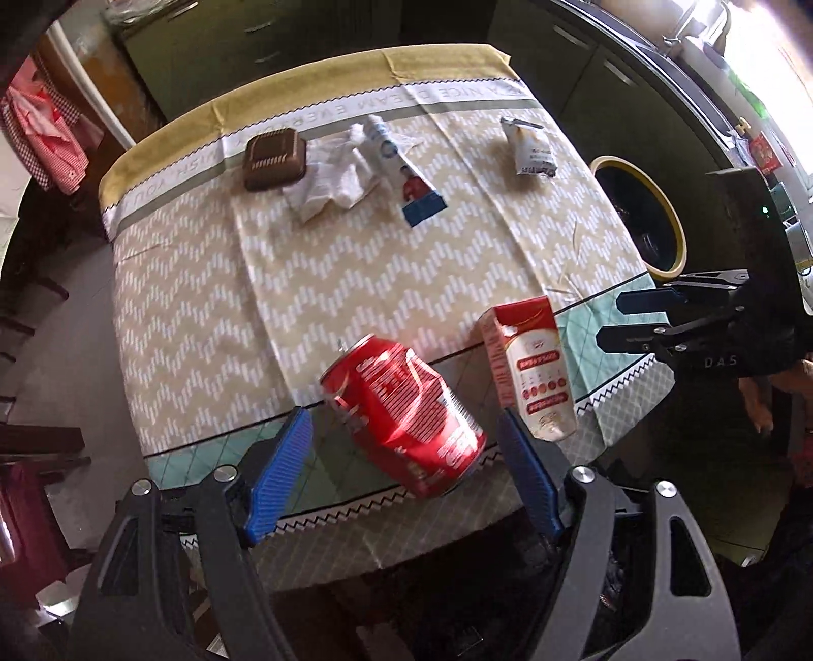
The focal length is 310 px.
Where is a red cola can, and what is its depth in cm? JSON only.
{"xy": [402, 414], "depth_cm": 19.0}
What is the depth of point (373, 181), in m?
0.274
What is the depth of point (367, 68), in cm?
31.0
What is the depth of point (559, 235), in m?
0.286
